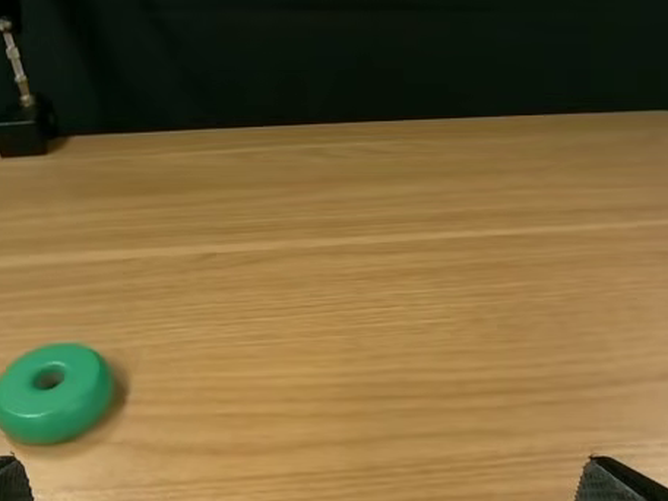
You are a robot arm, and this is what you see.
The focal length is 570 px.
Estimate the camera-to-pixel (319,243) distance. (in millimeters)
Around 420 millimeters.

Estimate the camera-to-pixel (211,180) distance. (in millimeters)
Around 502 millimeters.

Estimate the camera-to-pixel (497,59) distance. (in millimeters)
Around 685 millimeters.

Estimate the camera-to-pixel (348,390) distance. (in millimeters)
Around 300 millimeters.

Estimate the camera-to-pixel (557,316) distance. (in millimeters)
Around 354 millimeters.

